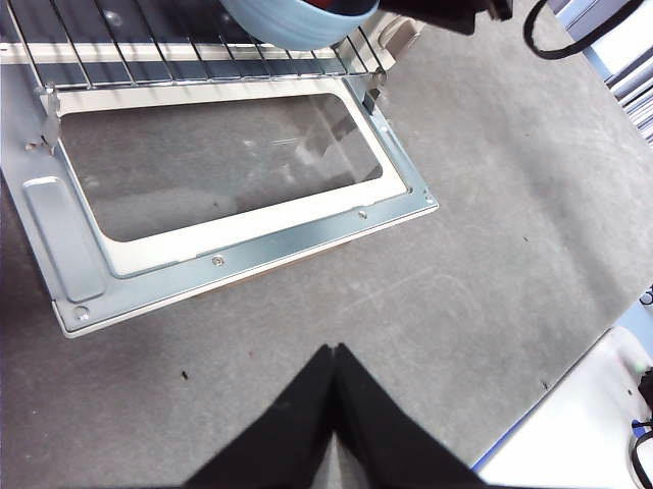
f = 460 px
Determine the distance from the oven door seen at (246, 256) to the point at (548, 276). Roughly is fine. Don't use digits.
thirty-seven centimetres

Would you say the table seen at (489, 234) lies more than 20 centimetres from where the camera is?
yes

What's the depth to the point at (468, 315)? Roughly is fine. Don't use digits.
forty-two centimetres

Compare the point at (1, 151) with the point at (548, 276): which one is closer to the camera?
the point at (1, 151)

Depth check: which is nearer the camera, the oven door seen at (246, 256) or the point at (541, 218)?
the oven door seen at (246, 256)

